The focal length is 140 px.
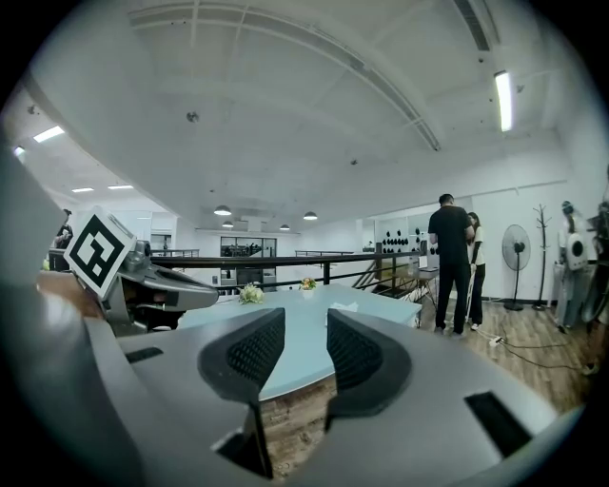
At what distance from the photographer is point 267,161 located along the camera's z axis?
138.47 inches

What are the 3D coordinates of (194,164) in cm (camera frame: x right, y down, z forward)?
(-298.0, -201.2, 300.8)

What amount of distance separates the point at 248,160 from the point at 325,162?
2096 millimetres

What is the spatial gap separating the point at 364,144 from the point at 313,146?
1232mm

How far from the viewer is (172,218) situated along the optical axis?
4019 millimetres

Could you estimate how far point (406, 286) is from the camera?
254.9 cm

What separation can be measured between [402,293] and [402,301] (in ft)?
6.909

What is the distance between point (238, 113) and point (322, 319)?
327.0 centimetres

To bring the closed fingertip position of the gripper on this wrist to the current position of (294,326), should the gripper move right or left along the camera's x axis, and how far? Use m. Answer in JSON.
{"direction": "left", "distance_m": 0.042}

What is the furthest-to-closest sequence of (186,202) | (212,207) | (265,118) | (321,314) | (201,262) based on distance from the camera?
(212,207)
(186,202)
(265,118)
(201,262)
(321,314)

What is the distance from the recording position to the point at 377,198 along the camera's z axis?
152.64 inches

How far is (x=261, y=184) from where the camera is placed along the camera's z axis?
4604mm

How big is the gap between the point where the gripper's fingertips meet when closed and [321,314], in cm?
66.9

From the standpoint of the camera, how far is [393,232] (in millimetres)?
5086

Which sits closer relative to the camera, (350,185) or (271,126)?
(271,126)

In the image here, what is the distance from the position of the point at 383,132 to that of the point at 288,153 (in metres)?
2.263

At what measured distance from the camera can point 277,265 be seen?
3.984 ft

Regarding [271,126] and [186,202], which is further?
[186,202]

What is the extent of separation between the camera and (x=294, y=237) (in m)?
7.275

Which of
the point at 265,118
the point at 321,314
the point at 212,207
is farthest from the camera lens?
the point at 212,207

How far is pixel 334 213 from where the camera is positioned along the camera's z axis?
5.437 metres

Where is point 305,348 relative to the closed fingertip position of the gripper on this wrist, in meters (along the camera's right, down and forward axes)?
(0.007, 0.314, 0.305)

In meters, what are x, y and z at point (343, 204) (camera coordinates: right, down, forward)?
(1.372, -1.266, 4.993)

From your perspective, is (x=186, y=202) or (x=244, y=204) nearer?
(x=186, y=202)

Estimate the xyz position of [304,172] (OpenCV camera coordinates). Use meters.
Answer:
(-0.028, -2.055, 4.191)

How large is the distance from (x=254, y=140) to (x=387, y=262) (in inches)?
195.09

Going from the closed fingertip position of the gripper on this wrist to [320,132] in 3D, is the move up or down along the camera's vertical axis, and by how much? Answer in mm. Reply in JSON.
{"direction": "up", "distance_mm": 2329}
